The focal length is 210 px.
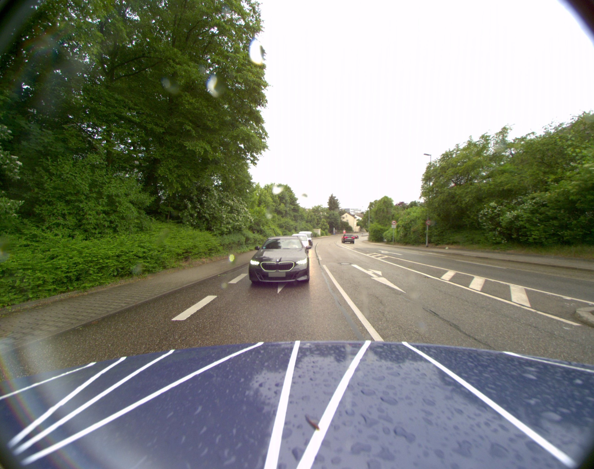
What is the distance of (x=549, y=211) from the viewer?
38.5 ft

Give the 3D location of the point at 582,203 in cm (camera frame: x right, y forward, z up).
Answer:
(1384, 1015, 164)

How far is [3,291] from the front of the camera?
13.3ft

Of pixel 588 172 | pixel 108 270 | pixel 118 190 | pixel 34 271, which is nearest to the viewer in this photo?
pixel 34 271

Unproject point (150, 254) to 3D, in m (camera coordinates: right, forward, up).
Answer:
(-4.99, 7.04, -0.61)

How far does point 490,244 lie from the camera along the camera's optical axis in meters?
16.0

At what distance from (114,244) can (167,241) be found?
6.71 ft

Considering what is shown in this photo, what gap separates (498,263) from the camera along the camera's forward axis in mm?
12040

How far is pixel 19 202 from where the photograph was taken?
20.7ft

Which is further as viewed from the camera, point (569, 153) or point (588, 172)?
point (569, 153)

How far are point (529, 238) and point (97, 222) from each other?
22.0 meters

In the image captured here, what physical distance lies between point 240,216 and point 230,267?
6.58 metres

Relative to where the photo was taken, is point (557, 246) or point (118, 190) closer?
point (118, 190)

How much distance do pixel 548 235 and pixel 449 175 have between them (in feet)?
26.7

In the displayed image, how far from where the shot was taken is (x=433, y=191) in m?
20.2

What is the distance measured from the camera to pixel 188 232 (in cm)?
1016

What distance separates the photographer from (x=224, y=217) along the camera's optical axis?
12.7 m

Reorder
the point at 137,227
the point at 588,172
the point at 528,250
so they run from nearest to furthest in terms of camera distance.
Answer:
the point at 137,227
the point at 588,172
the point at 528,250

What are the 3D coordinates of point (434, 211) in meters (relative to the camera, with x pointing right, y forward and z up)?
(12.73, 19.53, 2.35)

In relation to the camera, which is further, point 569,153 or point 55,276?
point 569,153

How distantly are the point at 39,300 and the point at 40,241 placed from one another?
152 centimetres

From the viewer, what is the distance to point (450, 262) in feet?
39.7

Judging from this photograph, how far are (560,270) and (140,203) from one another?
1832cm
